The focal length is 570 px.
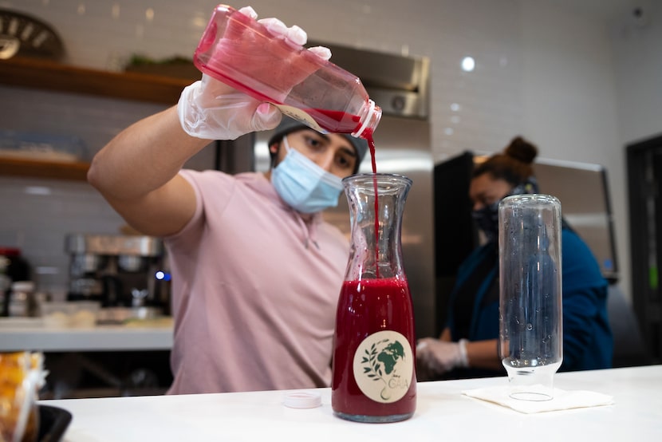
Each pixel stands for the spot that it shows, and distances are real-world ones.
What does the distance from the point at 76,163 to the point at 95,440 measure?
76.5 inches

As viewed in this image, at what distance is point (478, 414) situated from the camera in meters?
0.66

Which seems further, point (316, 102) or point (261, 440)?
point (316, 102)

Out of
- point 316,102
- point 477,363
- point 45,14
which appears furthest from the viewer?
point 45,14

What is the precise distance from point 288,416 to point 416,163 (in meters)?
1.74

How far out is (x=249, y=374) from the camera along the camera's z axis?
113cm

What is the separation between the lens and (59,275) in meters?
2.39

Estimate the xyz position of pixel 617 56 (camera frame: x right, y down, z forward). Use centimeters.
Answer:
(188, -108, 370)

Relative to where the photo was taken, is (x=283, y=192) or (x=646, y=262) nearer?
(x=283, y=192)

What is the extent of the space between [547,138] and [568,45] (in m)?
0.66

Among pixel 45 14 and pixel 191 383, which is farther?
pixel 45 14

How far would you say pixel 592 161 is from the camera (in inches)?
140

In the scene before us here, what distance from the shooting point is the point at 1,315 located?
2.06 metres

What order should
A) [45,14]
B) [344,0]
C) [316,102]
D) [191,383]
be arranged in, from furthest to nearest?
[344,0] → [45,14] → [191,383] → [316,102]

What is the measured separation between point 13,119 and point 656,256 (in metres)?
3.60

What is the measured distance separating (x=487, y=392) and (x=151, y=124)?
0.60m

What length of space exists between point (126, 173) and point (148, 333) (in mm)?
1126

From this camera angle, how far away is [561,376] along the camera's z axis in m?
0.97

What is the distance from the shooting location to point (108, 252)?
2166mm

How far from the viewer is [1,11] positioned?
227 centimetres

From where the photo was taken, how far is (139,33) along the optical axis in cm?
259

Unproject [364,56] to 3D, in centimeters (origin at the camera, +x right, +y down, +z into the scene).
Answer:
(13, -64, 221)

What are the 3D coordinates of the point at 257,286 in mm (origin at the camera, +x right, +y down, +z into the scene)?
(-150, 132, 1150)
